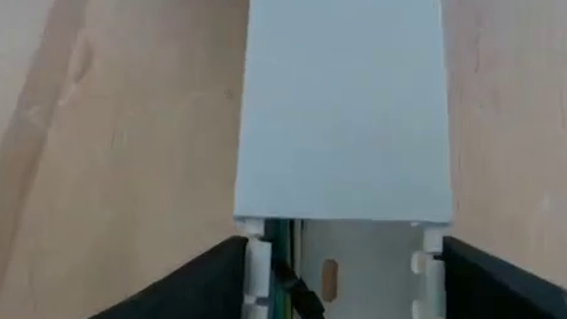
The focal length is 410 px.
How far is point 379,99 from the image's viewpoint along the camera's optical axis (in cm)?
9.7

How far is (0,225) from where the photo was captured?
0.144 meters

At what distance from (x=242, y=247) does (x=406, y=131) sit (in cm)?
4.6

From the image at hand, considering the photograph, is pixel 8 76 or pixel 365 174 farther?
pixel 8 76

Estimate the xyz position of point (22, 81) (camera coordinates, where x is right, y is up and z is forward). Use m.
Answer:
(-0.099, 0.030, 0.159)

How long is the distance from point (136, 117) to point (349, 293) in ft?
0.327

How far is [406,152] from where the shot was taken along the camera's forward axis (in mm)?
93

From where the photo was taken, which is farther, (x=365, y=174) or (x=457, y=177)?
(x=457, y=177)

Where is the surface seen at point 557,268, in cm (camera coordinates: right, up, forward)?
(9.5, -3.8, 13.6)

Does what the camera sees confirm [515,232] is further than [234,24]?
No

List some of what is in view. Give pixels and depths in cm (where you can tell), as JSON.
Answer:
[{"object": "smooth cover", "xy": [343, 86], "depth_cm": 9.8}, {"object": "cables", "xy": [284, 244]}]

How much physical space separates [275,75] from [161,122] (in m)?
0.069

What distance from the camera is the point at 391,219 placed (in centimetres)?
8.9

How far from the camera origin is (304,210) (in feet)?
0.297

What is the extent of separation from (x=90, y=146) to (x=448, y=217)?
0.410ft

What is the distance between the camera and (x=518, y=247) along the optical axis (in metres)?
0.138

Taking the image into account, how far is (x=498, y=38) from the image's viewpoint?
16.1 cm

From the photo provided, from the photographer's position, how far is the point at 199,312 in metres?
0.066
